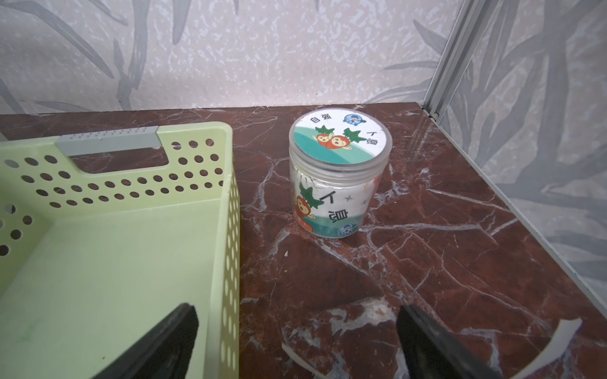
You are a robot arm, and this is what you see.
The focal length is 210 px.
Would a 5 cm slot accommodate the printed jar at [340, 142] widthwise?
[A] No [B] Yes
=> A
camera to the green perforated basket at [119, 245] distance pls
[A] 36.9 cm [B] 20.4 cm
=> B
How far do you reckon the green perforated basket at [119, 245] is from the printed jar at [340, 142]?
[A] 48.1 cm [B] 103.2 cm [C] 22.4 cm
=> C
